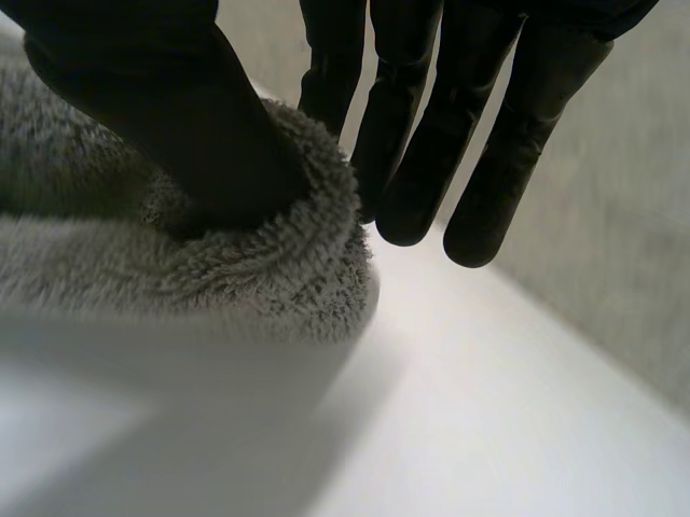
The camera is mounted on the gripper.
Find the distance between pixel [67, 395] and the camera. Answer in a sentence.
The picture puts pixel [67, 395] at a depth of 13.6 cm.
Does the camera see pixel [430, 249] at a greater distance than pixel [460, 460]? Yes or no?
Yes.
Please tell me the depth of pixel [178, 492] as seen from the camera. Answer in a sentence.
From the lens, pixel [178, 492] is about 13.0 cm away.
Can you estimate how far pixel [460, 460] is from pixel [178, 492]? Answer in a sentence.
Measured point to point, pixel [178, 492] and pixel [460, 460] are 13.5 cm apart.
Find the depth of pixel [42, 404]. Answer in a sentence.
Seen from the camera, pixel [42, 404] lies at a depth of 13.0 cm.
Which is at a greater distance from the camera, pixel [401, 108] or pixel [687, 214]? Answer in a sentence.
Of pixel [401, 108] and pixel [687, 214], the one farther from the camera is pixel [687, 214].
